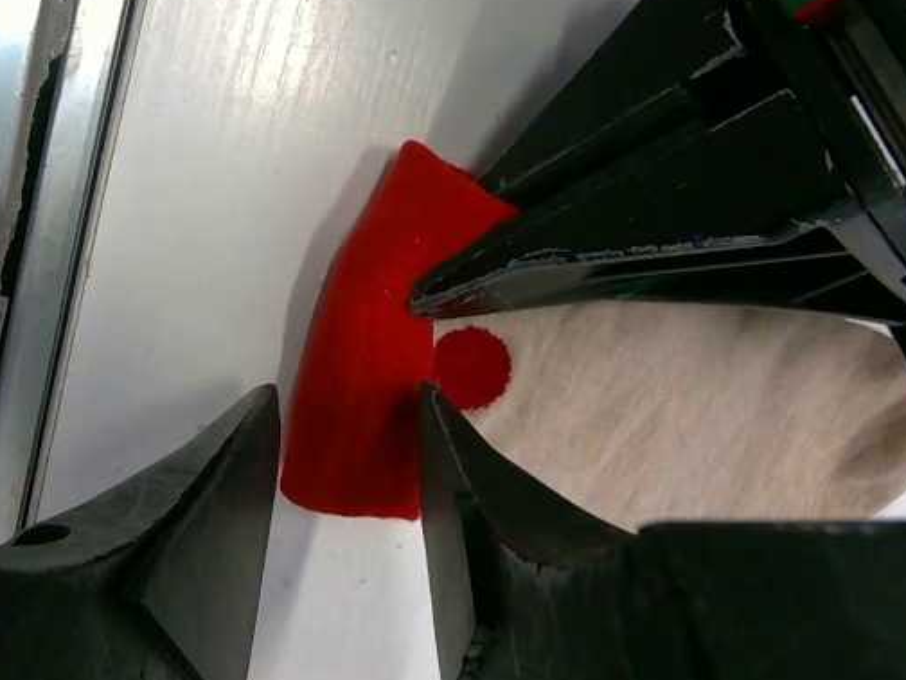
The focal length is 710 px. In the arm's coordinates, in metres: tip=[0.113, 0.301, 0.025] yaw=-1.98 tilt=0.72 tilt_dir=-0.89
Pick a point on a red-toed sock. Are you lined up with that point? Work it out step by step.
Red-toed sock: at (349, 457)
Going straight down, the gripper lands at: (333, 390)
Gap right in the picture ≈ 0.003 m
Gap up in the picture ≈ -0.016 m
Picture right, in the arm's axes = (cos(yaw), sin(yaw)) = (cos(-1.98), sin(-1.98)) = (-0.398, -0.917)
Picture up, in the arm's axes = (-sin(yaw), cos(yaw)) = (0.917, -0.398)
Move = gap right * picture right + gap up * picture up = 0.003 * (-0.398, -0.917) + (-0.016) * (0.917, -0.398) = (-0.016, 0.004) m
Goal = tip + move = (0.113, 0.301) + (-0.016, 0.004) = (0.097, 0.305) m
Distance to move = sqrt((-0.016)^2 + 0.004^2) = 0.016 m
Lined up (within 0.02 m)? 0.016 < 0.02, so yes
